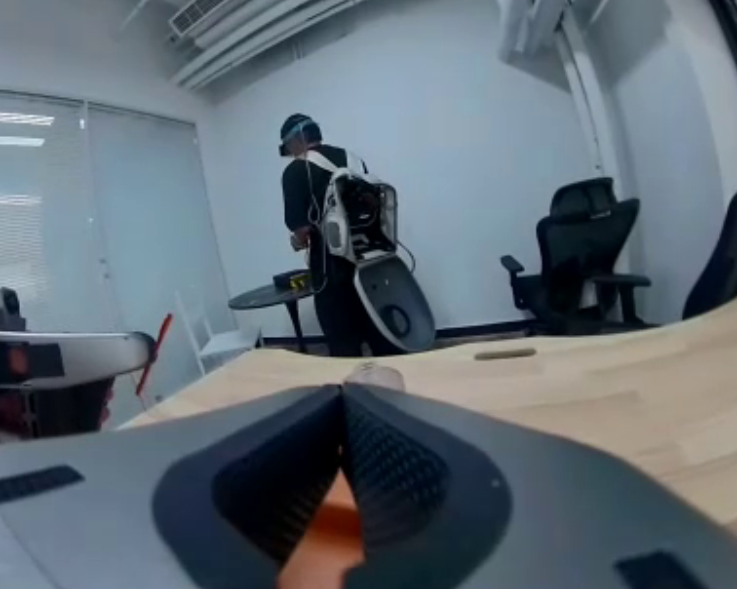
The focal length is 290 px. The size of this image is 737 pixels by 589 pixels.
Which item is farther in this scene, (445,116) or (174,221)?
(174,221)

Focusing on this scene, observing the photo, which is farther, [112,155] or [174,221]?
[174,221]

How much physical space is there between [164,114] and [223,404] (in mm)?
2566

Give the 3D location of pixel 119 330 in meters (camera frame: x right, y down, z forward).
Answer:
(-1.697, 0.320, 1.660)

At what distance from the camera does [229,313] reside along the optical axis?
2587 mm

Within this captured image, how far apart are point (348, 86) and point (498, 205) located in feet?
4.758

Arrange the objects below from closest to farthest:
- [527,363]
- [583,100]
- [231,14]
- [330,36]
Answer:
[527,363], [583,100], [231,14], [330,36]

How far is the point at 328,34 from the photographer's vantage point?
183.7 cm

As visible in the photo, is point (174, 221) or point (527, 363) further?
point (174, 221)

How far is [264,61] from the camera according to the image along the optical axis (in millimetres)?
2046

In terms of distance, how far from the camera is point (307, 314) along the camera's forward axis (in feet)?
8.239

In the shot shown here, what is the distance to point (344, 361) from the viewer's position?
70.9cm

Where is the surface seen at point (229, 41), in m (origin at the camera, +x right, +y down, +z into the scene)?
(-1.063, -1.922, 1.598)

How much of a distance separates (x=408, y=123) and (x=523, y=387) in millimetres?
1980

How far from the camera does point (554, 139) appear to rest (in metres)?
1.633

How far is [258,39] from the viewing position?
165.6 centimetres

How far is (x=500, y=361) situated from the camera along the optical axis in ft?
1.785

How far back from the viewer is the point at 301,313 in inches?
99.20

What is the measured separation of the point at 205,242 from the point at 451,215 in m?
2.077

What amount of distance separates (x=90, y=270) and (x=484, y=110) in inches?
113.96

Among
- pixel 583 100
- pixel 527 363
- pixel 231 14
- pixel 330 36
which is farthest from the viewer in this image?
pixel 330 36

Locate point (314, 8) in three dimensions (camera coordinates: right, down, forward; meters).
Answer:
(-0.351, -2.047, 1.496)

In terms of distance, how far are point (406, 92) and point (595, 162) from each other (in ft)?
4.413
